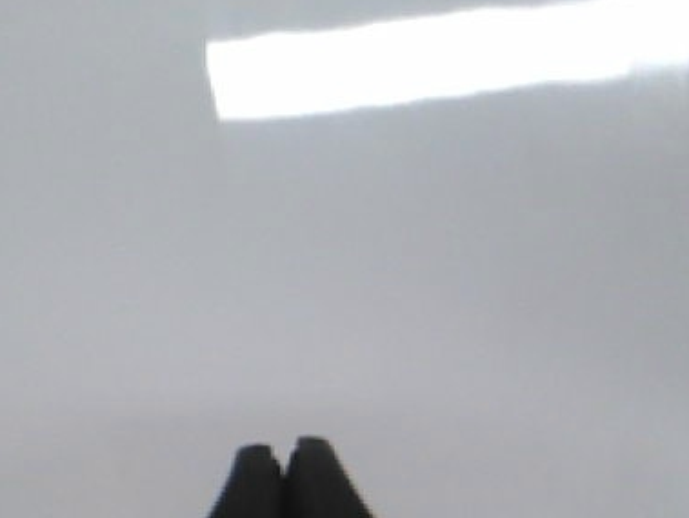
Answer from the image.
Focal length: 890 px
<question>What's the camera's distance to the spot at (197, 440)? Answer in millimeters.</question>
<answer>225 millimeters, roughly.</answer>
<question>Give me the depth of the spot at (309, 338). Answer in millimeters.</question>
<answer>Roughly 230 millimeters.</answer>
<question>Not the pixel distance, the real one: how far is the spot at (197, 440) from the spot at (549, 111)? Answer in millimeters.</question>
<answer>Approximately 127 millimeters.</answer>
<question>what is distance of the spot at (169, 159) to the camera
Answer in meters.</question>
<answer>The spot at (169, 159) sits about 0.246 meters away.</answer>
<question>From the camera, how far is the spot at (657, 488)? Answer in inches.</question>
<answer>I'd say 8.5 inches.</answer>
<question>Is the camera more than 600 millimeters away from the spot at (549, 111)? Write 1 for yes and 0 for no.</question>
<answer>0</answer>
